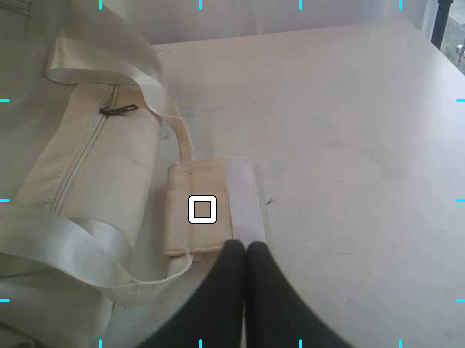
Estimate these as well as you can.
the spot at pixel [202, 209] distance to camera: 0.323 metres
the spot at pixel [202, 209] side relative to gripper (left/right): left
